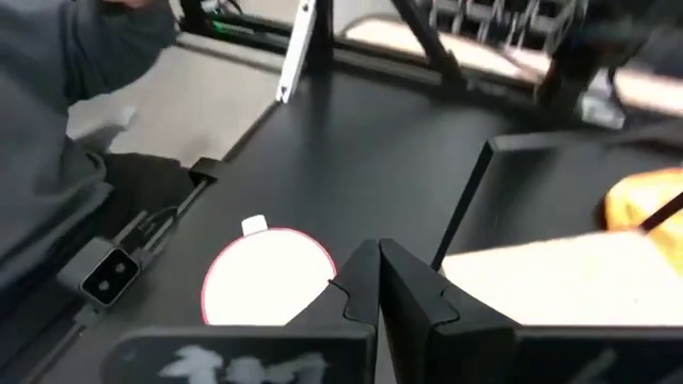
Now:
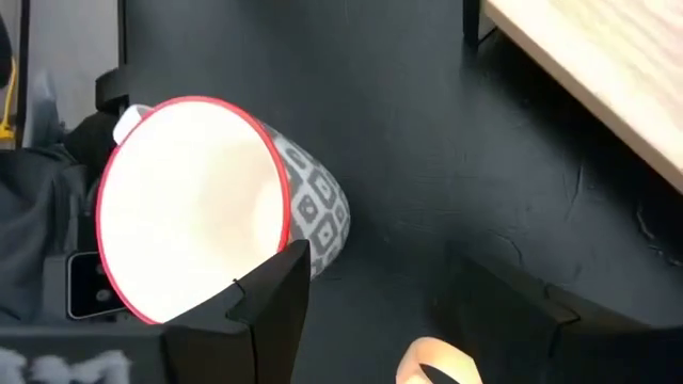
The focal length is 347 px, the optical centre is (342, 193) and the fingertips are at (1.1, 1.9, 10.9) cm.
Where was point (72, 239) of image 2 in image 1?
[121, 235]
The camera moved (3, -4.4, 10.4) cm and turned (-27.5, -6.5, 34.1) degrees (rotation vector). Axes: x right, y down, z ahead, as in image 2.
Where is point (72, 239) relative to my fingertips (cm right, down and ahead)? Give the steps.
In image 1: (121, 235)
Lens distortion: small
Corrected for the turn = (121, 235) rotated by (27.5, 6.5, -34.1) degrees = (185, 176)
Parallax in x = 185 - 72 = 113 px
Pixels from centre = 185 - 342 = -157 px
Depth = (focal length · move right - pixels from centre · move ahead) / parallax = (347 · 3 - (-157) · 10.4) / 113 = (1041 - (-1632.8)) / 113 = 2673.8 / 113 = 23.7 cm
Right of the camera ≈ -18.8 cm
Down from the camera ≈ 3.2 cm
Offset = (right, down, depth) - fingertips = (-18.8, 3.2, 23.7) - (1.1, 1.9, 10.9) = (-19.9, 1.3, 12.8) cm
Between the fingers? no
